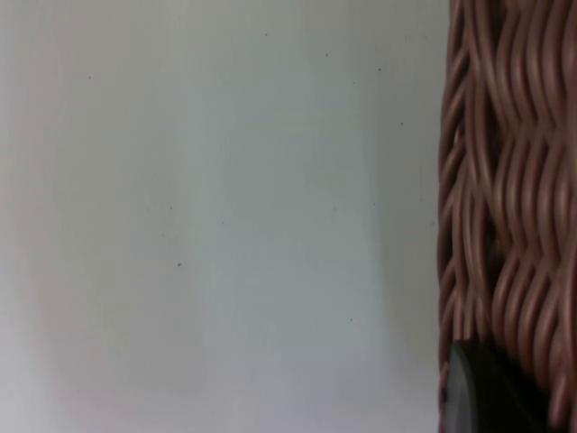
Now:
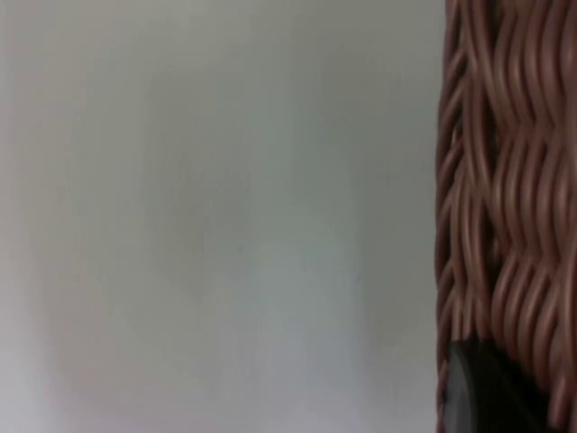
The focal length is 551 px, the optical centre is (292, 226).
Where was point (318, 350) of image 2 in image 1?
[347, 148]
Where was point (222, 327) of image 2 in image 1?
[258, 120]
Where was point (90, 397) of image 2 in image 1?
[153, 167]
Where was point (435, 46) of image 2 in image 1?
out of view
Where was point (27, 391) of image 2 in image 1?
[101, 156]
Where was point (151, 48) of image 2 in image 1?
out of view
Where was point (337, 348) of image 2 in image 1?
[365, 148]
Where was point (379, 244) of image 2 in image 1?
[399, 53]
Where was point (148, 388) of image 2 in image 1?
[199, 165]
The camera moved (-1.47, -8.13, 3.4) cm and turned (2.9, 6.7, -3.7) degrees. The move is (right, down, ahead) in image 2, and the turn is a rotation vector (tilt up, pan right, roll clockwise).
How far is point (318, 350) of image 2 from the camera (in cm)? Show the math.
In image 1: (347, 148)
Lens distortion: small
Corrected for the turn = (347, 148) rotated by (-2.9, -6.7, 3.7) degrees = (286, 178)
Parallax in y = 178 - 350 = -172 px
Pixels from centre = 178 - 226 = -48 px
Depth = (focal length · move down - pixels from centre · move ahead) / parallax = (551 · (-8.13) - (-48) · 3.4) / (-172) = (-4479.63 - (-163.2)) / (-172) = -4316.43 / (-172) = 25.1 cm
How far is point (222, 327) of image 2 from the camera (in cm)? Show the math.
In image 1: (258, 120)
Lens distortion: small
Corrected for the turn = (258, 120) rotated by (-2.9, -6.7, 3.7) degrees = (199, 143)
Parallax in y = 143 - 327 = -184 px
Pixels from centre = 143 - 226 = -83 px
Depth = (focal length · move down - pixels from centre · move ahead) / parallax = (551 · (-8.13) - (-83) · 3.4) / (-184) = (-4479.63 - (-282.2)) / (-184) = -4197.43 / (-184) = 22.8 cm
